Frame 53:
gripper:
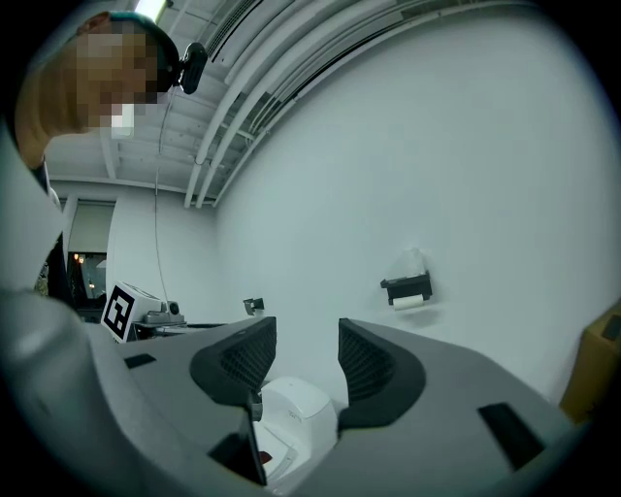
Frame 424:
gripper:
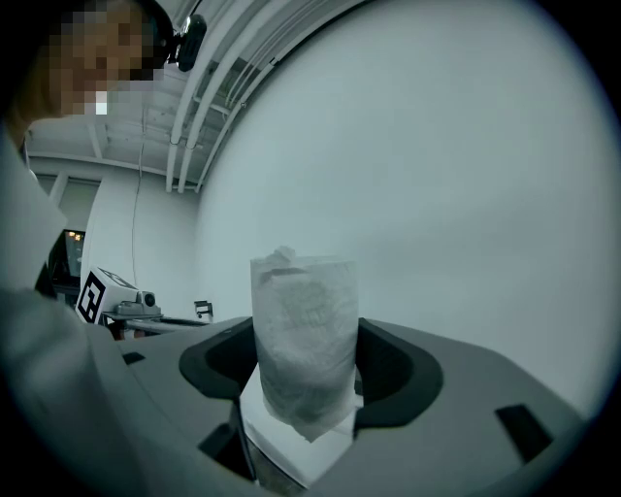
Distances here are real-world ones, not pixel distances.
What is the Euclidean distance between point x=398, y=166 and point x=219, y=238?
I'd say 36.2 inches.
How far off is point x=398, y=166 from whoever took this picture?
7.9 inches.
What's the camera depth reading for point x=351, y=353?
It's roughly 2.9 inches from the lens.
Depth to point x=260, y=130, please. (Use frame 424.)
The depth is 24.1 inches.
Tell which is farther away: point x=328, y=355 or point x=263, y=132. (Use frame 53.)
Point x=263, y=132, I'd say.
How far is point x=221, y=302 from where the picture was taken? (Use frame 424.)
Approximately 27.6 inches.
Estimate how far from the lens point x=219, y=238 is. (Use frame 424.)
I'd estimate 31.6 inches.
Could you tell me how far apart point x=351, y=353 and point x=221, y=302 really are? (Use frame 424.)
About 33.2 inches apart.
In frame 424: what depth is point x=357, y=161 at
Roughly 9.9 inches.
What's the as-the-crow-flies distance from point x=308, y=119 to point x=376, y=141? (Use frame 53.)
It comes to 26.5 inches.
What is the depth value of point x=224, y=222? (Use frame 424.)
About 29.8 inches from the camera.
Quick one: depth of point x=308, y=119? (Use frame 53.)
It's about 37.1 inches away.
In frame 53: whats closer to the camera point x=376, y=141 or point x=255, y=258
Point x=376, y=141 is nearer the lens.
